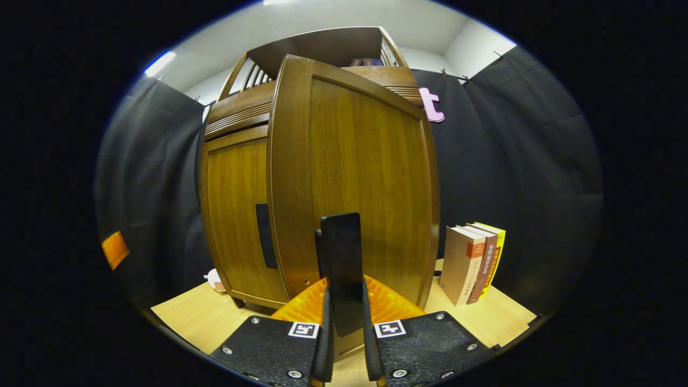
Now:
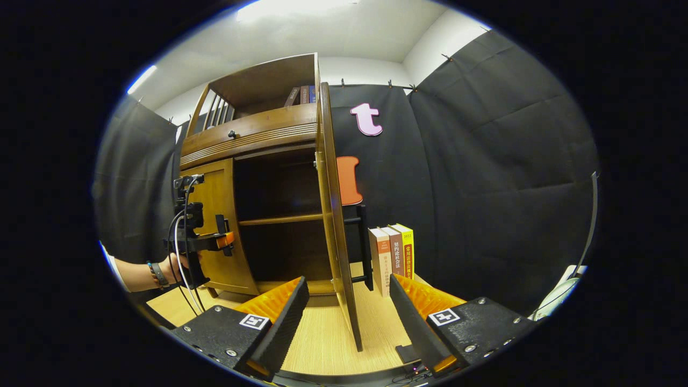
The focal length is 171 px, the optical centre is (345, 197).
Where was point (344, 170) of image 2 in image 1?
hidden
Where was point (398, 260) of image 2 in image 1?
[487, 265]
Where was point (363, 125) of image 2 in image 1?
[427, 109]
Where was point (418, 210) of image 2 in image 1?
[479, 208]
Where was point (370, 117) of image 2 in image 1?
[431, 102]
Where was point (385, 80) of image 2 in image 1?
[436, 68]
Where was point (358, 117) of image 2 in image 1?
[423, 100]
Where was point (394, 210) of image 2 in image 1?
[457, 207]
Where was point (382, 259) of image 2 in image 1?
[472, 264]
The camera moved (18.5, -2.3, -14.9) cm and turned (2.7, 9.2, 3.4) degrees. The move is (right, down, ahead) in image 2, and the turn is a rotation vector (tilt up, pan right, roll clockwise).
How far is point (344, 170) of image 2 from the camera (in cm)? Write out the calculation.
Match in image 1: hidden, so can't triangulate
Depth by eye ≈ 103.8 cm
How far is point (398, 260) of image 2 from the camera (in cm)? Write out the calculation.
Match in image 1: (487, 265)
Lens distortion: too large to triangulate
Depth by eye ≈ 53.5 cm
